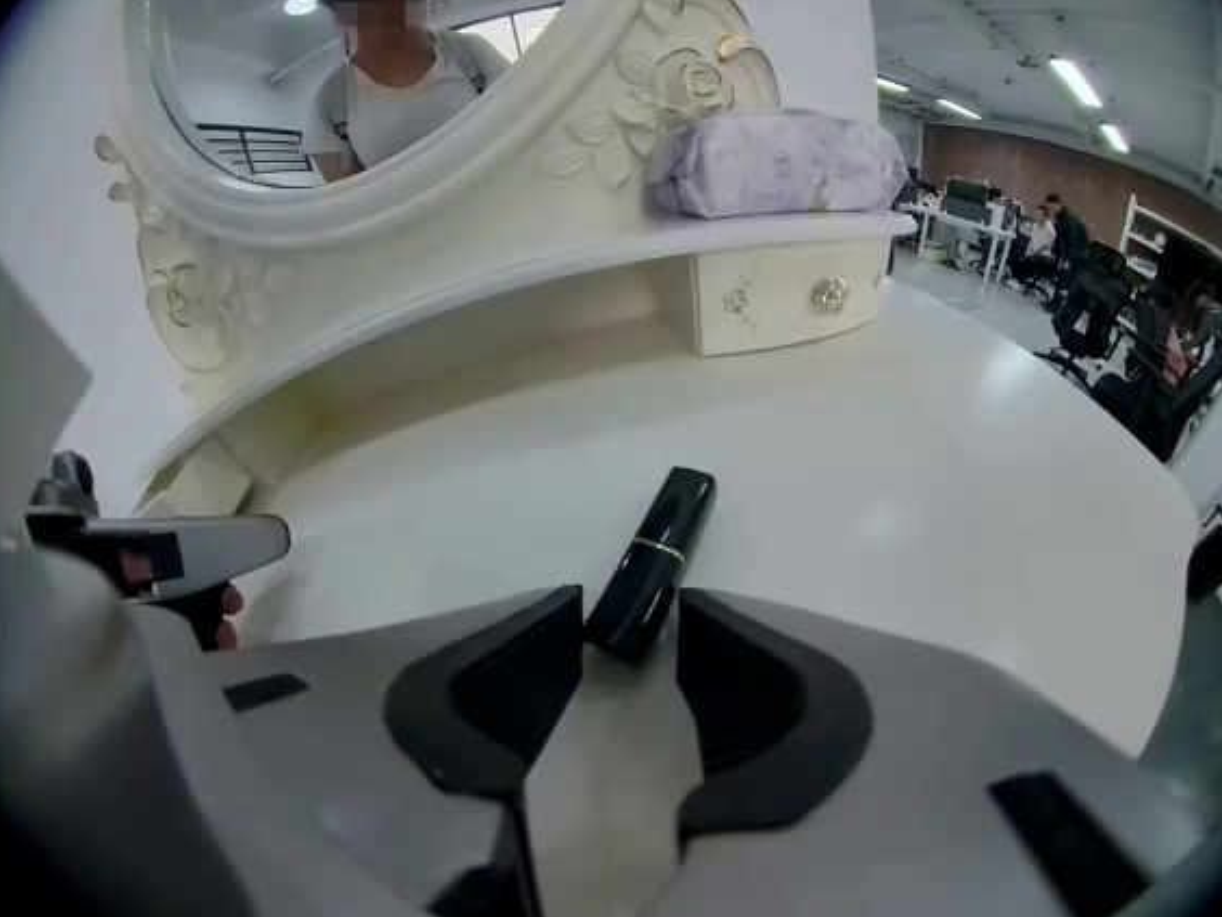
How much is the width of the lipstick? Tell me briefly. The lipstick measures 22 mm across.
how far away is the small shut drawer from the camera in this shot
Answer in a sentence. The distance from the camera to the small shut drawer is 196 mm.
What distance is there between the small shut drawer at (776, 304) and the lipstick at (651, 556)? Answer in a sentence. The actual distance between the small shut drawer and the lipstick is close to 173 mm.
